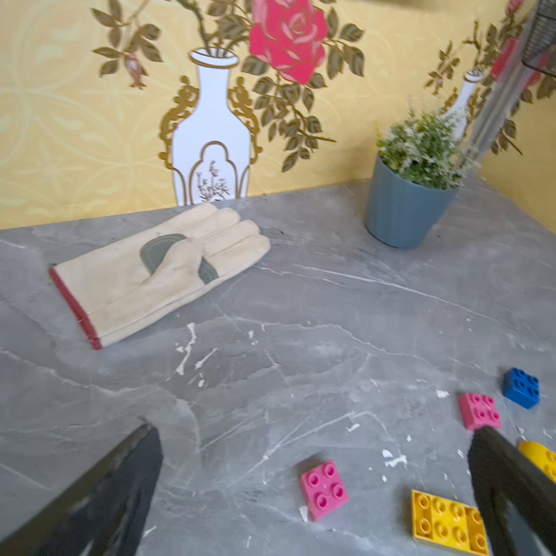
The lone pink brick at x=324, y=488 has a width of 34 mm.
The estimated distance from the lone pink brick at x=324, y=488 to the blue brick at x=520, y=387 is 258 mm.
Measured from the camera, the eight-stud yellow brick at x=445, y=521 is 271 mm away.
